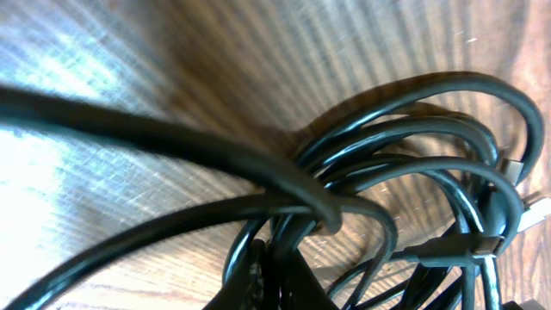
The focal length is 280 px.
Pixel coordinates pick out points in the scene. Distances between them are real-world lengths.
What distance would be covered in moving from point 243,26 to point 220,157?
0.03m

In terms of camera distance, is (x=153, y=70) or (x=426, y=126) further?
(x=426, y=126)

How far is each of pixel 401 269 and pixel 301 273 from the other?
117 mm

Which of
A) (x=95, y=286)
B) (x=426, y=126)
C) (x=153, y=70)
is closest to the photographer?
(x=153, y=70)

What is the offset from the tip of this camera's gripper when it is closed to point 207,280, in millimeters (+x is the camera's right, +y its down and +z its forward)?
(-30, 23, 31)

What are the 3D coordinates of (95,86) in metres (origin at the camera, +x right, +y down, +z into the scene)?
(-0.041, -0.016, 0.063)

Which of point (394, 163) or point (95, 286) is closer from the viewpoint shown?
point (394, 163)

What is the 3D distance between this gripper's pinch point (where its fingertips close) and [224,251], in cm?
2.8

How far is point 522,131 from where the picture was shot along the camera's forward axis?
0.10m

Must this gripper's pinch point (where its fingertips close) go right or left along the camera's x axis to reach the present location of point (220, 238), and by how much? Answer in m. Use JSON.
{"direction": "left", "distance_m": 0.020}

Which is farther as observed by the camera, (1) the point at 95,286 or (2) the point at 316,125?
(1) the point at 95,286

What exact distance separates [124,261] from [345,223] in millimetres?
89

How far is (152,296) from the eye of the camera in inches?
4.96

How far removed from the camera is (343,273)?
14.9 centimetres

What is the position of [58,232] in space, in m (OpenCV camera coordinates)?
(-0.070, 0.025, 0.089)

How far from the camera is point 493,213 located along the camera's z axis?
0.349 ft

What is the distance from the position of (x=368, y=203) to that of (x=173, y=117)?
0.226ft

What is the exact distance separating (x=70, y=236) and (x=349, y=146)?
0.309 ft

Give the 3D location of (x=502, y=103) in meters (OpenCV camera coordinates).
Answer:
(0.076, -0.017, 0.093)

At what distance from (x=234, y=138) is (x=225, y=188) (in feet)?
0.07

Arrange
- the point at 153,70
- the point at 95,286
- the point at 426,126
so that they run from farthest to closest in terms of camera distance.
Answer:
1. the point at 95,286
2. the point at 426,126
3. the point at 153,70

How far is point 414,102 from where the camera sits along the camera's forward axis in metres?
0.08

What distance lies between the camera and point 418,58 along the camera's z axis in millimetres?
75

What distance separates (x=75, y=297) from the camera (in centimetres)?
11.4

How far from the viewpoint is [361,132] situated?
8.1 cm

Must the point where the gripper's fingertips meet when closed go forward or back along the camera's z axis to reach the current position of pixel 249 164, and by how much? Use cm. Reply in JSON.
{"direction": "back", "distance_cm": 1.9}

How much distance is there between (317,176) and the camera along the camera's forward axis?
3.37 inches
